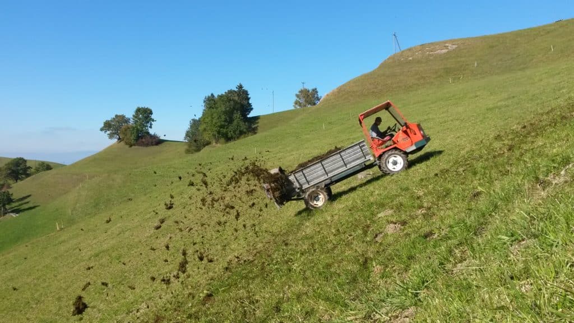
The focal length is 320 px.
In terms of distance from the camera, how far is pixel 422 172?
40.9ft

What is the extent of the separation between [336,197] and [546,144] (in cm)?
793

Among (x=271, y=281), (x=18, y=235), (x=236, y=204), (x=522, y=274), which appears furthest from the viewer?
(x=18, y=235)

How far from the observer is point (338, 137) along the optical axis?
3512cm

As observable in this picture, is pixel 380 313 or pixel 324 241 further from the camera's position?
pixel 324 241

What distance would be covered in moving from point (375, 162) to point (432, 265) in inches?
379

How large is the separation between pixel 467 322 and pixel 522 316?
60cm

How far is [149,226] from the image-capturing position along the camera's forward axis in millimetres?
23922

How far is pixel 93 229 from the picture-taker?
31.0 m

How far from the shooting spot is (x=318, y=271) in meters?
7.88

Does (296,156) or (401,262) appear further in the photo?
(296,156)

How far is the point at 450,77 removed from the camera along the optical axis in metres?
60.6

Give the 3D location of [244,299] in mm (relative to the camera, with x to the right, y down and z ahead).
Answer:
(-1109, 3608, 8516)

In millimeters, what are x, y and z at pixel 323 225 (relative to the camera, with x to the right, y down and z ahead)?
(1273, 2260, 11438)

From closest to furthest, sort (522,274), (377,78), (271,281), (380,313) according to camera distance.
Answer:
(522,274) < (380,313) < (271,281) < (377,78)

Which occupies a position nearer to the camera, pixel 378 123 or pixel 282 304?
pixel 282 304

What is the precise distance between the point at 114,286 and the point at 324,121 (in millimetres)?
40359

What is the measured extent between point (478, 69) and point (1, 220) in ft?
284

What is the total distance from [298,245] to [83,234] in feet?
91.7

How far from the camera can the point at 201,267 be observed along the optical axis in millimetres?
13875

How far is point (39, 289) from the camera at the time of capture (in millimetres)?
20297

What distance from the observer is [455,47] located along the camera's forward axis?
79.5 m

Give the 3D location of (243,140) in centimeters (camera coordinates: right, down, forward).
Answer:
(-740, -358, 5534)
